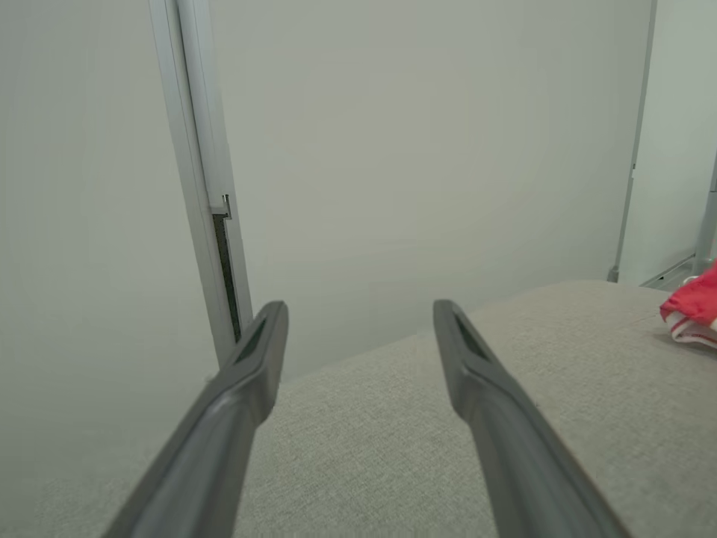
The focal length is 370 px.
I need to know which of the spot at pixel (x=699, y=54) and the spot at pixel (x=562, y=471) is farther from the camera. the spot at pixel (x=699, y=54)
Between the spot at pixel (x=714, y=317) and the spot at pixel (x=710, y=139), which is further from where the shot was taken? the spot at pixel (x=710, y=139)
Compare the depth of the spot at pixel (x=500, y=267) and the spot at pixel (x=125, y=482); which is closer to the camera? the spot at pixel (x=125, y=482)
